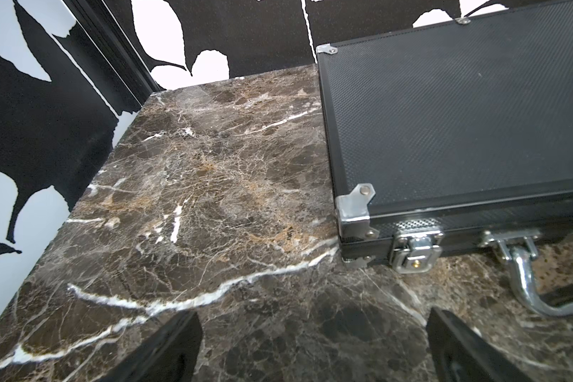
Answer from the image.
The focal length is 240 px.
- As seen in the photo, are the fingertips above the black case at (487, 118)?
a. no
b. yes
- a
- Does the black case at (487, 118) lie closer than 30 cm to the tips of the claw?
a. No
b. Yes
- b
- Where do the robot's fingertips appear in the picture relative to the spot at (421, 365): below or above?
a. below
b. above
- b
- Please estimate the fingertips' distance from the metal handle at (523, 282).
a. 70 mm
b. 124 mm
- b
